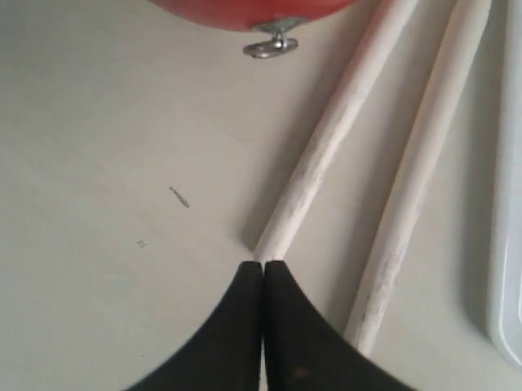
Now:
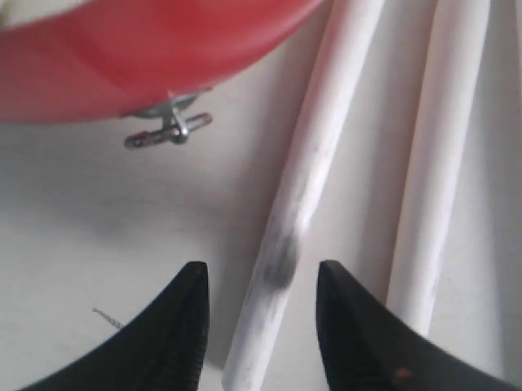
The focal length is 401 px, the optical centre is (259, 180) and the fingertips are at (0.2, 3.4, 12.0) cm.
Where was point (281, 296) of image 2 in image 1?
[310, 193]
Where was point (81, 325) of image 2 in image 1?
[158, 198]
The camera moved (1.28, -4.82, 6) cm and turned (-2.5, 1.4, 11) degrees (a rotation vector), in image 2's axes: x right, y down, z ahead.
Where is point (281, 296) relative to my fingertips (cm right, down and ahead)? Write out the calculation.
In image 1: (310, 193)
Lens distortion: small
With the camera's turn undone = (310, 193) rotated by (2.5, -1.4, -11) degrees = (300, 167)
Parallax in y = 167 − 296 = -129 px
Pixels from centre = 167 − 180 = -13 px
Depth = (focal length × move down − pixels from centre × move ahead) / parallax = (401 × (-4.82) − (-13) × 6) / (-129) = (-1932.82 − (-78)) / (-129) = -1854.82 / (-129) = 14.4 cm
Right of the camera = (x − centre x) × depth / focal length = (281 − 259) × 14.4 / 401 = 0.8 cm
Down from the camera = (y − centre y) × depth / focal length = (296 − 180) × 14.4 / 401 = 4.2 cm
Offset = (right, down, depth) − fingertips = (0.8, 4.2, 14.4) − (0.2, 3.4, 12.0) = (0.6, 0.8, 2.4) cm
Between the fingers? no
